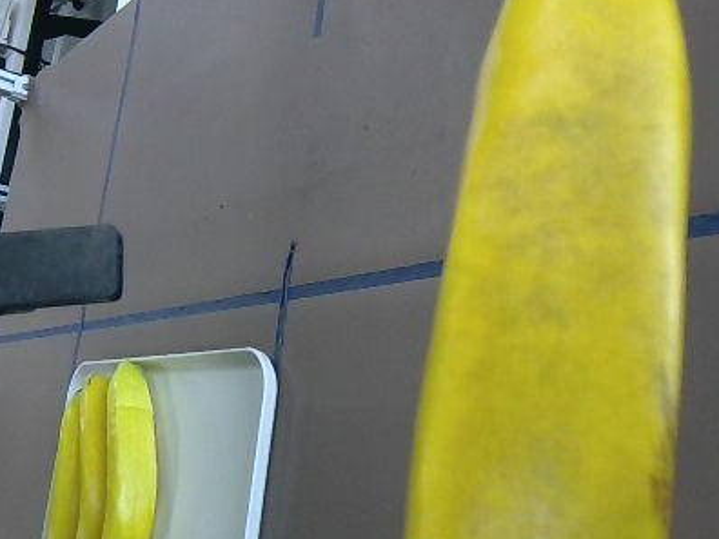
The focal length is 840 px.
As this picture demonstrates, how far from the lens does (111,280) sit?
291mm

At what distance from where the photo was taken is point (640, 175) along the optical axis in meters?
0.112

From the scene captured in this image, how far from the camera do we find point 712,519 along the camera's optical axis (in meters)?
0.323

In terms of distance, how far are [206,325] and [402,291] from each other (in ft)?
0.818

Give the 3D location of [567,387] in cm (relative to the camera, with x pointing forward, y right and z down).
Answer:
(10.6, 2.7, 1.5)

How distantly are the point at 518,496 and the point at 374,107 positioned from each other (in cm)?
49.5

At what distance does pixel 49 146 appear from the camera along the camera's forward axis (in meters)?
1.185

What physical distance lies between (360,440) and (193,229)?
326 millimetres

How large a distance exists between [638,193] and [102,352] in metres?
0.818

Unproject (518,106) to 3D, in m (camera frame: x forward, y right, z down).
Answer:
(0.120, 0.023, -0.024)

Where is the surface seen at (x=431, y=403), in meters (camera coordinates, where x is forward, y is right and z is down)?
(0.118, 0.010, 0.019)

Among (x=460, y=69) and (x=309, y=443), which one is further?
(x=309, y=443)

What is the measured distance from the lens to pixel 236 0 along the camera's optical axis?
0.801 m

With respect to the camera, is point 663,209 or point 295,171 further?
point 295,171

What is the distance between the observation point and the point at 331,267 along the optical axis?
1.901ft

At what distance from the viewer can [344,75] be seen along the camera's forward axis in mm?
621

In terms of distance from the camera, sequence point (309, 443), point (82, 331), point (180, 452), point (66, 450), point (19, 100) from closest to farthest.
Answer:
1. point (309, 443)
2. point (180, 452)
3. point (66, 450)
4. point (82, 331)
5. point (19, 100)

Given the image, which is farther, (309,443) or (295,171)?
(295,171)

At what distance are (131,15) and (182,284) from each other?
432 mm

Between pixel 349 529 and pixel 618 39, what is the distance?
0.428m

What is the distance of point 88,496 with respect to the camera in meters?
0.723

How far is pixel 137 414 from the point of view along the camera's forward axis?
724mm

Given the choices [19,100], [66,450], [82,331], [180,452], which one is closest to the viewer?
[180,452]
